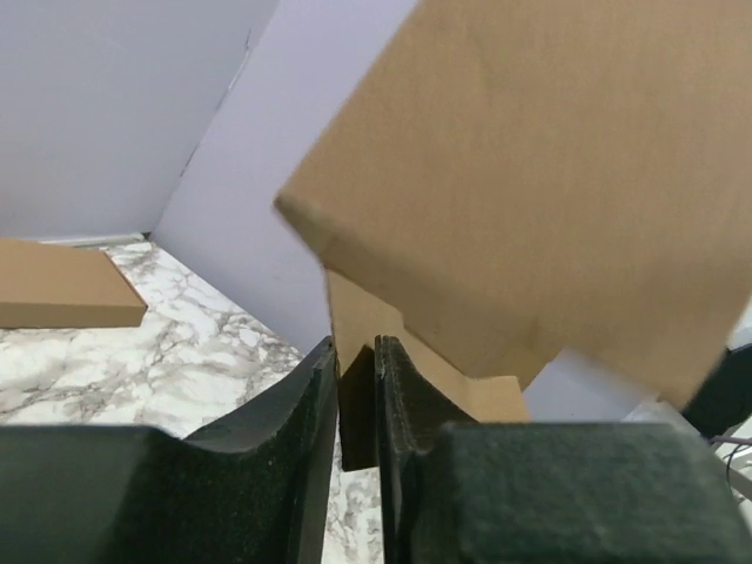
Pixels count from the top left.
1. Hey, is the hand aimed at the box at (431, 193) to within about 2.2 cm?
(1) Yes (2) No
2
2. Along the approach axis only, how far from the fingertips to the box at (431, 193)?
(1) 3.8 cm (2) 2.0 cm (3) 0.5 cm (4) 1.0 cm
1
